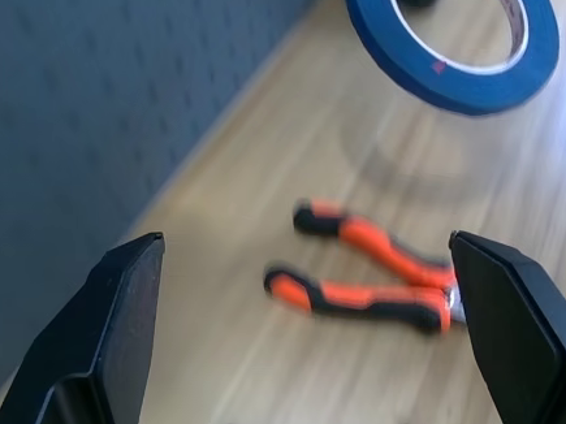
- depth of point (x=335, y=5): 429mm
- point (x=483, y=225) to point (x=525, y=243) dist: 25mm
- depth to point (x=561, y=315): 88mm
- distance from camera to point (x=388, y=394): 244mm
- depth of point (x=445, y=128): 343mm
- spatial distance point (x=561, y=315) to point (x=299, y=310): 193mm
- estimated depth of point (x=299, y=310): 274mm
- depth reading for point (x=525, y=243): 286mm
